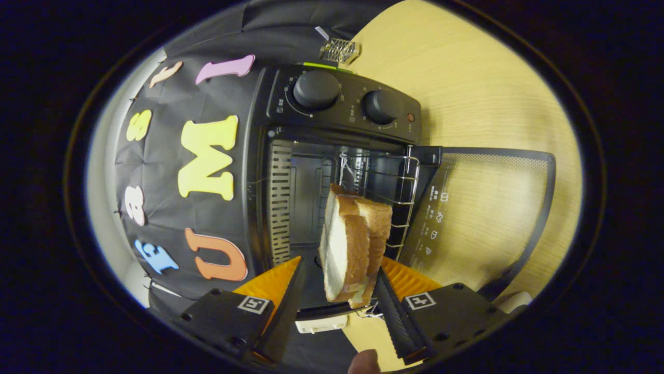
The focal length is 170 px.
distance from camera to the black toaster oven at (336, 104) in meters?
0.118

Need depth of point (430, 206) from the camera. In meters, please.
0.169

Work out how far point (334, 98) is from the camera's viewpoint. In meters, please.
0.115

